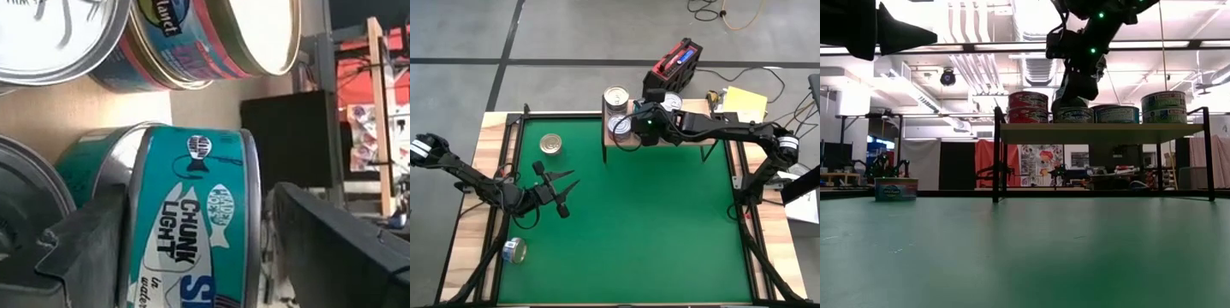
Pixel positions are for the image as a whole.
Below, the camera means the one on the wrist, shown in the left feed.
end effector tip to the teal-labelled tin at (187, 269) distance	2.4 centimetres
